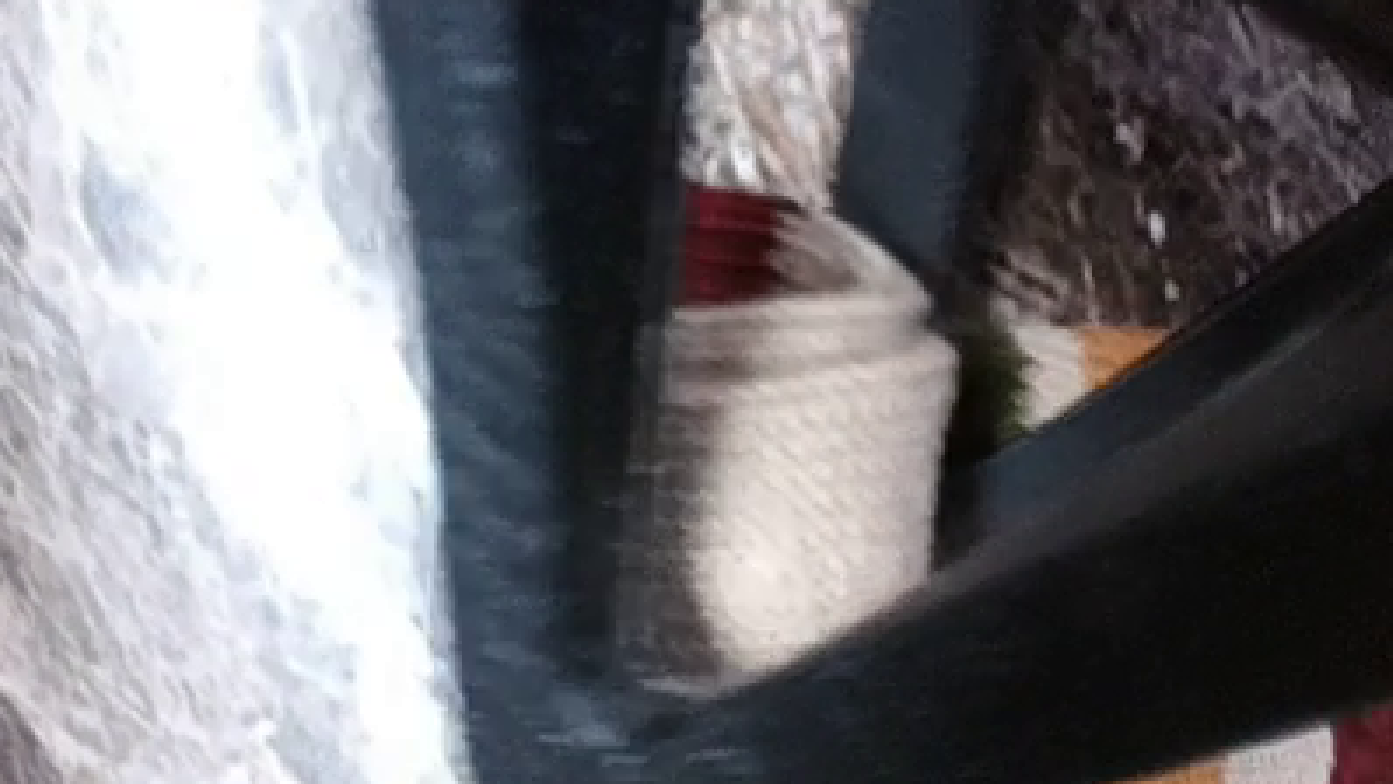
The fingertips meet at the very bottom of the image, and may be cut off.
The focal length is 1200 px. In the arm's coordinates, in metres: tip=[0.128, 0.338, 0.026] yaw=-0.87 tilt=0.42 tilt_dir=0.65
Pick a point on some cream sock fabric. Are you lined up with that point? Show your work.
Cream sock fabric: pixel (806, 397)
Where the gripper would land: (737, 777)
Error right in the image: about 0.003 m
Error up in the image: about 0.030 m
Image right, in the arm's axes = (cos(yaw), sin(yaw)) = (cos(-0.87), sin(-0.87)) = (0.645, -0.764)
Image up, in the arm's axes = (-sin(yaw), cos(yaw)) = (0.764, 0.645)
Move = error right * image right + error up * image up = 0.003 * (0.645, -0.764) + 0.030 * (0.764, 0.645) = (0.025, 0.017) m
New position = tip + move = (0.128, 0.338) + (0.025, 0.017) = (0.153, 0.355) m
Distance to move = sqrt(0.025^2 + 0.017^2) = 0.030 m
Lined up (within 0.02 m)? 0.030 >= 0.02, so no
